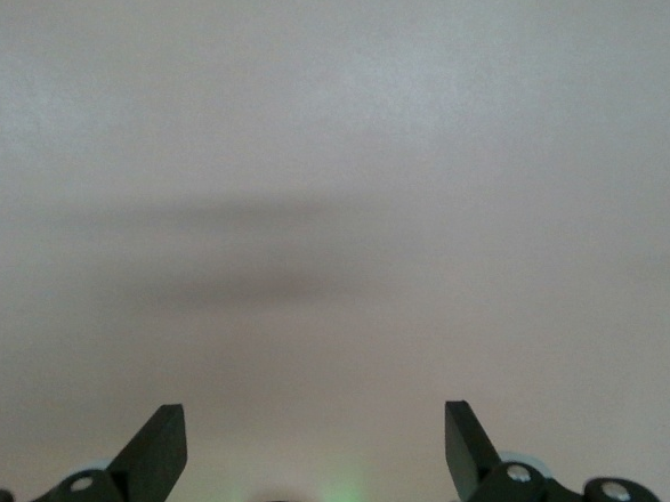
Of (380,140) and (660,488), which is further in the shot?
(660,488)

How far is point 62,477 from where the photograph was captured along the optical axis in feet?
2.160

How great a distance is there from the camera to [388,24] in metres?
0.496

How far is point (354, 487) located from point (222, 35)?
638mm

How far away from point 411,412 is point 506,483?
55.5 cm

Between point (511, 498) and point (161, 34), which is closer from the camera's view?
point (511, 498)

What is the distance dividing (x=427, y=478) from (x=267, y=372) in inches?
11.35

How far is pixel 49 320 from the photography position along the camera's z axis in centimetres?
59.7

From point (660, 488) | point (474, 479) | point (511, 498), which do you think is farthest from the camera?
point (660, 488)

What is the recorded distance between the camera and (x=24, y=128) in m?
0.534

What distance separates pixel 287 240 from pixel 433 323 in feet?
0.731

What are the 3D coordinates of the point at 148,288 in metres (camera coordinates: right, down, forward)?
(-0.243, 0.048, 0.583)

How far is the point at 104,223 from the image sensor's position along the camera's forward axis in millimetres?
562

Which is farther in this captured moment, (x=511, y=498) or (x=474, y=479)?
(x=474, y=479)

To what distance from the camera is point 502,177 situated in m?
0.538

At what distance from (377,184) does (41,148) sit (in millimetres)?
410

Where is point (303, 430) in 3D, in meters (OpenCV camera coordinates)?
(-0.045, 0.257, 0.633)

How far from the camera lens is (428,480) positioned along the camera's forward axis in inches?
25.65

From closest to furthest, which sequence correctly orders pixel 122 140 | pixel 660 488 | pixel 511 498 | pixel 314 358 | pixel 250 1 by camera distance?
1. pixel 511 498
2. pixel 250 1
3. pixel 122 140
4. pixel 314 358
5. pixel 660 488

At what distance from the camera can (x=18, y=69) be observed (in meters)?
0.517

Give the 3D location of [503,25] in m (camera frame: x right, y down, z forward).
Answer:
(0.193, -0.258, 0.494)

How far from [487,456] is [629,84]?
1.835 ft

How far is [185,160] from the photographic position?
0.540 meters
